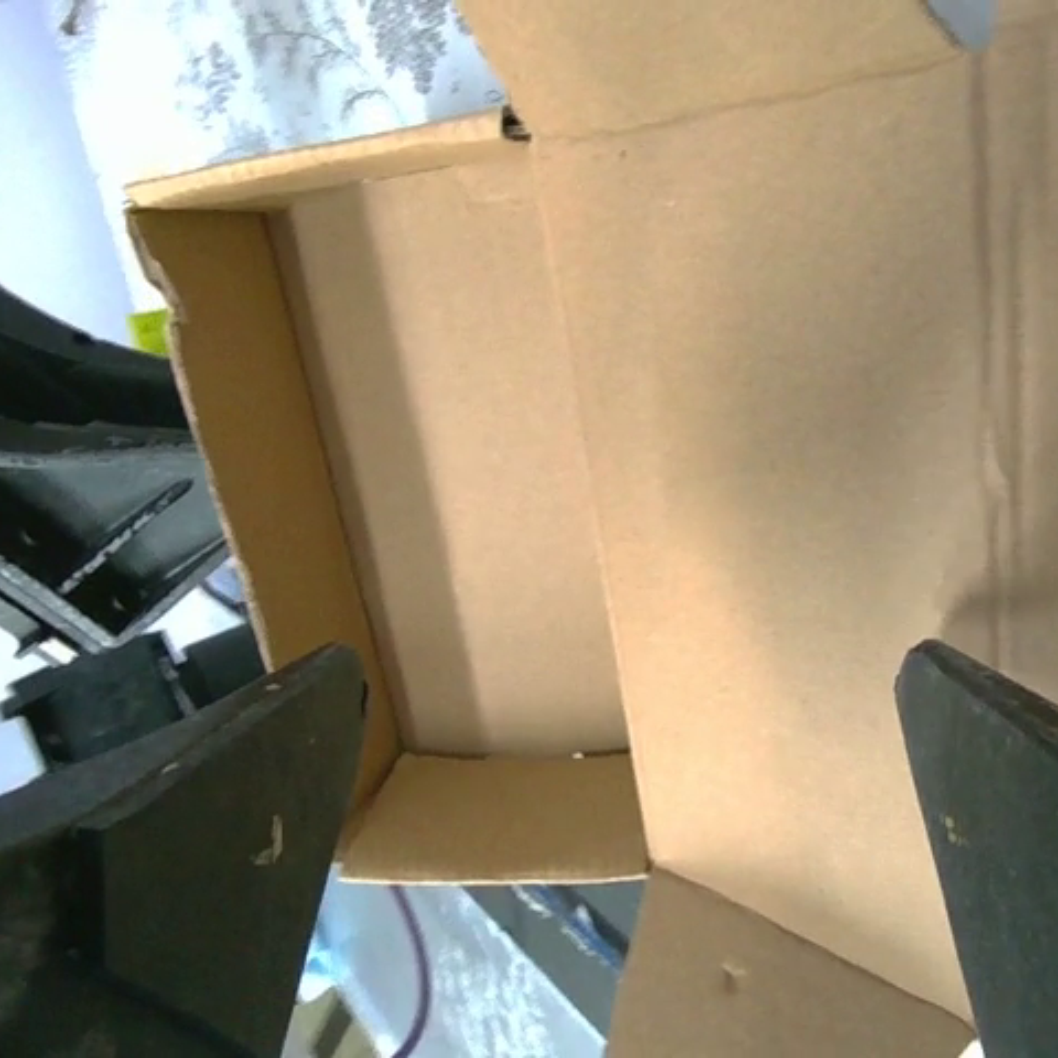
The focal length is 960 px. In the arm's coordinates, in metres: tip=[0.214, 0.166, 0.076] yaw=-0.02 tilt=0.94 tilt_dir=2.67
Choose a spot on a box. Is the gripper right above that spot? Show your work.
Box: pixel (768, 364)
Going straight down, the gripper lands at: (858, 545)
Error right in the image ≈ -0.021 m
Error up in the image ≈ 0.032 m
Image right, in the arm's axes = (cos(yaw), sin(yaw)) = (cos(-0.02), sin(-0.02)) = (1.000, -0.020)
Image up, in the arm's axes = (-sin(yaw), cos(yaw)) = (0.020, 1.000)
Move = error right × image right + error up × image up = -0.021 × (1.000, -0.020) + 0.032 × (0.020, 1.000) = (-0.020, 0.032) m
Target = tip + move = (0.214, 0.166) + (-0.020, 0.032) = (0.194, 0.198) m
Distance to move = √((-0.020)² + 0.032²) = 0.038 m
Lined up (within 0.02 m)? 0.038 ≥ 0.02, so no
